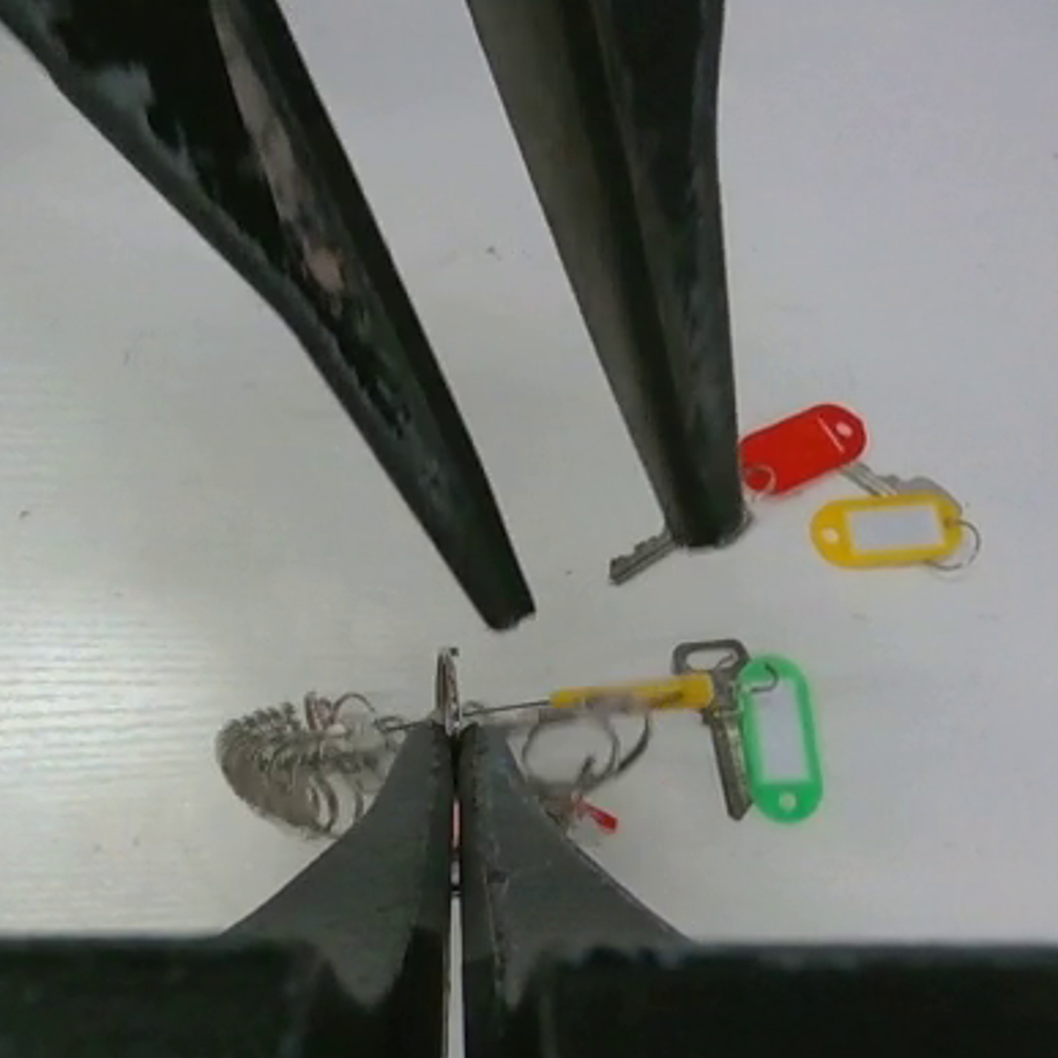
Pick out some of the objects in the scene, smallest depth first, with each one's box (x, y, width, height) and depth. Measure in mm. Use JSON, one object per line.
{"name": "yellow screwdriver", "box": [467, 673, 249, 43], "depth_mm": 311}
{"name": "green key tag", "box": [738, 656, 85, 167], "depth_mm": 311}
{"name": "silver key", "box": [673, 640, 79, 180], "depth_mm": 315}
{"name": "yellow key tag", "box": [812, 492, 153, 77], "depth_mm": 335}

